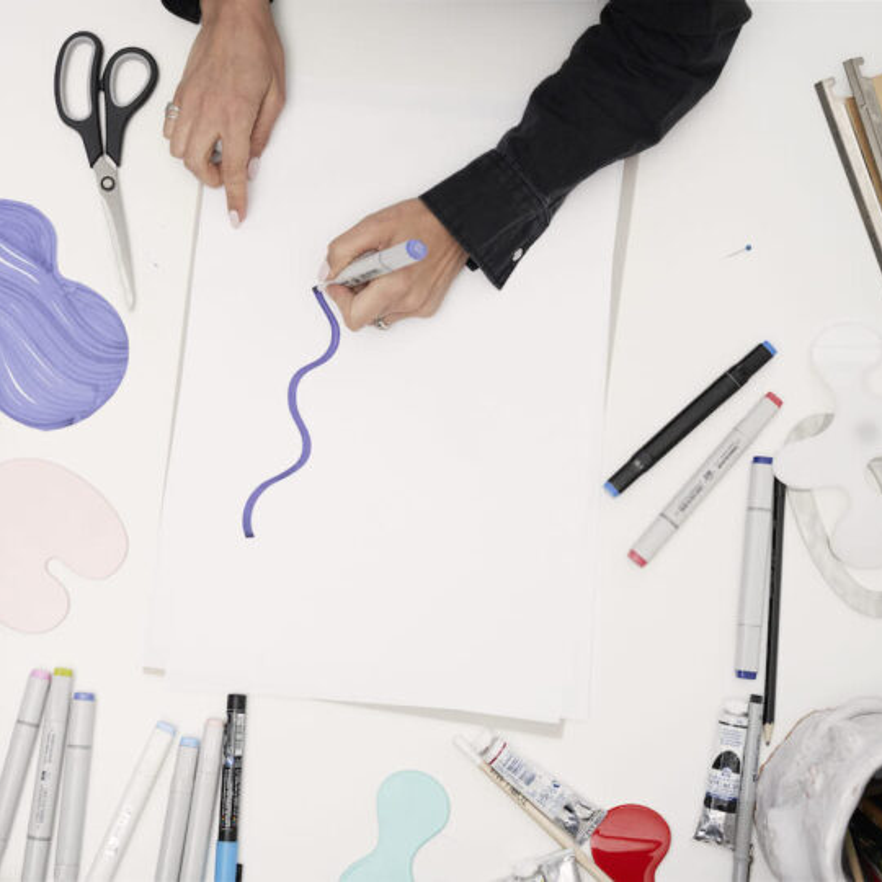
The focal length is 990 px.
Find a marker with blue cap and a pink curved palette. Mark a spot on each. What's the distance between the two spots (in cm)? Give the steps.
Marker with blue cap: at (755, 569), depth ≈ 67.7 cm
Pink curved palette: at (31, 539), depth ≈ 69.5 cm
Offset in the image plane ≈ 49.8 cm
Depth offset = 69.5 - 67.7 = 1.8 cm
Straight-line distance = √(offset in the image plane² + depth offset²) = √(49.8² + 1.8²) = 49.8 cm
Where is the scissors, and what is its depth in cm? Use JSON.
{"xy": [105, 133], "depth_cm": 73.2}
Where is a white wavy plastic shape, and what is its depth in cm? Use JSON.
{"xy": [855, 449], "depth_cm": 68.9}
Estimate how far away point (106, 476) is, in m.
0.698
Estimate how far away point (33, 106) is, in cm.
74.1
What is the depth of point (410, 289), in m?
0.680
